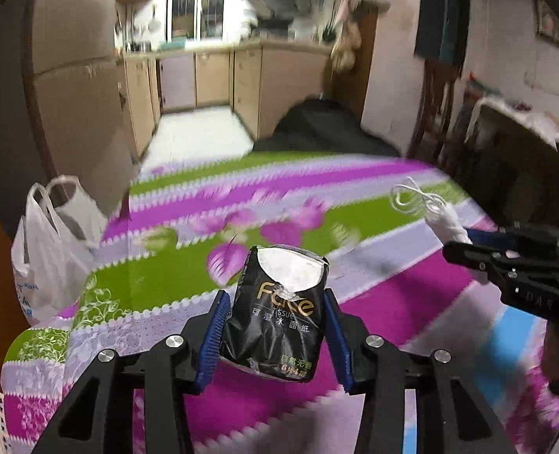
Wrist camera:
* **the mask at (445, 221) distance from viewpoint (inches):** 5.9
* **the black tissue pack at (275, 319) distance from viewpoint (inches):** 4.0
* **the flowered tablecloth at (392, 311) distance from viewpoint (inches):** 7.2
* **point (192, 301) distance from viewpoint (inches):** 7.1
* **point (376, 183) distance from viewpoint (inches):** 13.6
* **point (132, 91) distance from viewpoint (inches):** 43.8
